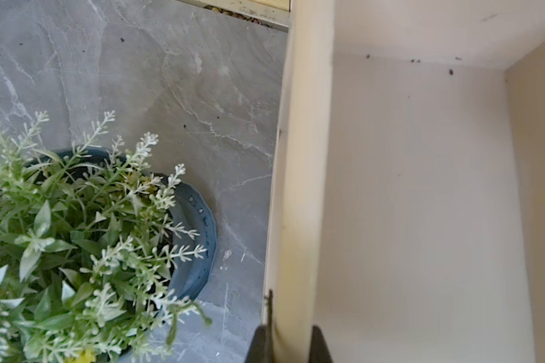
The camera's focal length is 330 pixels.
**Scanning this image left to right, as in English, would you reach the potted plant at (58, 254) before or after the centre?**
before

**Rotate the picture 90 degrees clockwise: which edge, top or bottom, is the beige organizer at (485, 169) now closer to?**
bottom

